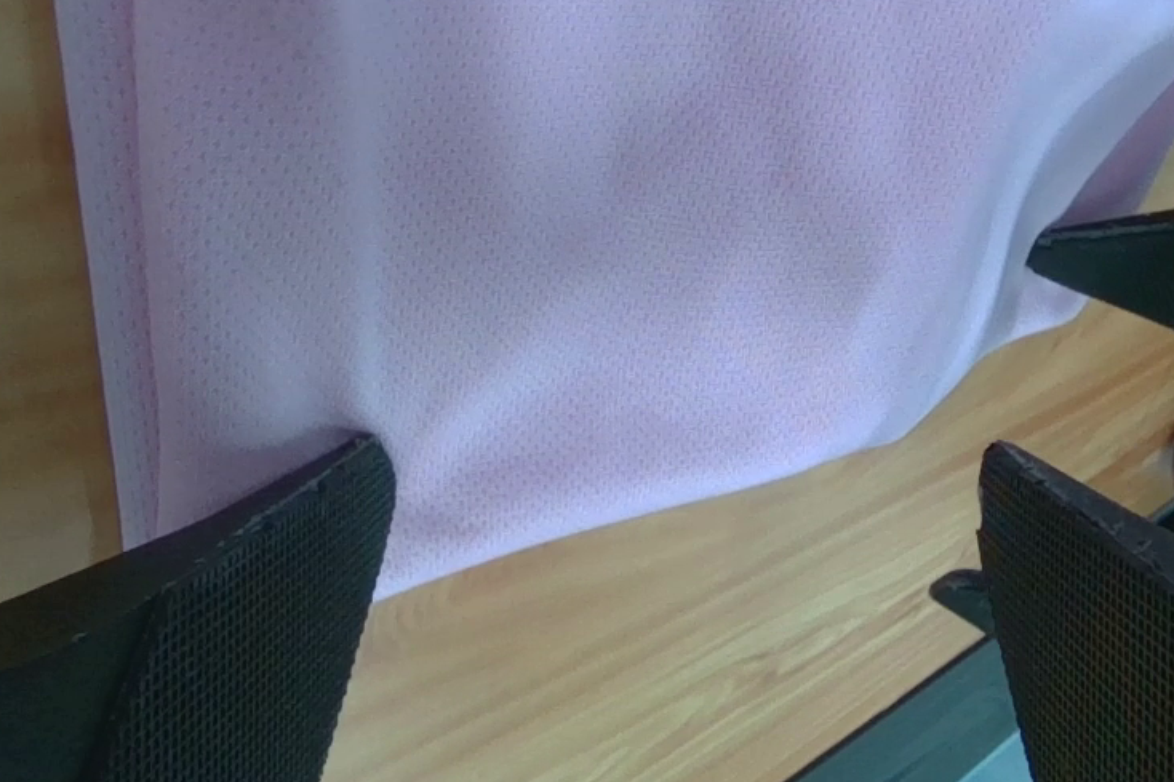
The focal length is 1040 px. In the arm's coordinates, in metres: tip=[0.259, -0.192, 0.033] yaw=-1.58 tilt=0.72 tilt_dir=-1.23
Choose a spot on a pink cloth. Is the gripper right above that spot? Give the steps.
Pink cloth: at (613, 63)
Where the gripper would land: (570, 374)
Error right in the picture ≈ 0.010 m
Error up in the picture ≈ 0.050 m
Picture right, in the arm's axes = (cos(yaw), sin(yaw)) = (cos(-1.58), sin(-1.58)) = (-0.009, -1.000)
Picture up, in the arm's axes = (-sin(yaw), cos(yaw)) = (1.000, -0.009)
Move = error right * picture right + error up * picture up = 0.010 * (-0.009, -1.000) + 0.050 * (1.000, -0.009) = (0.050, -0.010) m
Goal = tip + move = (0.259, -0.192) + (0.050, -0.010) = (0.309, -0.202) m
Length of the move = sqrt(0.050^2 + (-0.010)^2) = 0.051 m
Lined up (within 0.02 m)? 0.051 >= 0.02, so no
